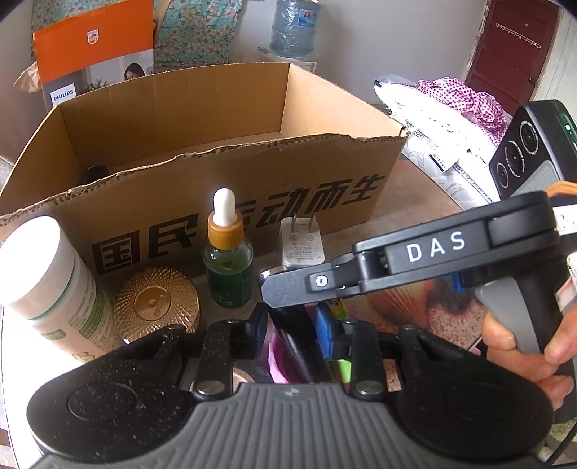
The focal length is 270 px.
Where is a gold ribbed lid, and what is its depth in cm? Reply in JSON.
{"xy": [157, 298], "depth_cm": 15.0}
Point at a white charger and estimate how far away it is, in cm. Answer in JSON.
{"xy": [301, 243], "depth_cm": 19.1}
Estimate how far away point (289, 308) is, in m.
0.150
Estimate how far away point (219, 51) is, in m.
1.289
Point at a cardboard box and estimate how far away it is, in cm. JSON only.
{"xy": [271, 132], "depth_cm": 38.9}
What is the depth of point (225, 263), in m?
0.163
